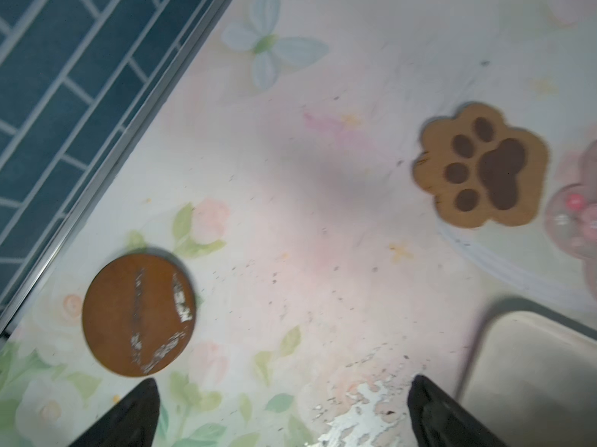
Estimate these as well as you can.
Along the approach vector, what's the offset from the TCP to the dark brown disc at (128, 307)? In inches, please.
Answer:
5.2
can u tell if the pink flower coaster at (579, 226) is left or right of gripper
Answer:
right
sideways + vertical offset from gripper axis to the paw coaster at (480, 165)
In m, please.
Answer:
0.199 to the right, then 0.034 up
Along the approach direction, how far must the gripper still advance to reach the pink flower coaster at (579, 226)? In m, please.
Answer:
0.162
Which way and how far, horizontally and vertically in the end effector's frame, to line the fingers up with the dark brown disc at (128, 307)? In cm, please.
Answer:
14.6 to the left, then 7.8 down
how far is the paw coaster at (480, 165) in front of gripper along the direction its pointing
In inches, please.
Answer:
7.6
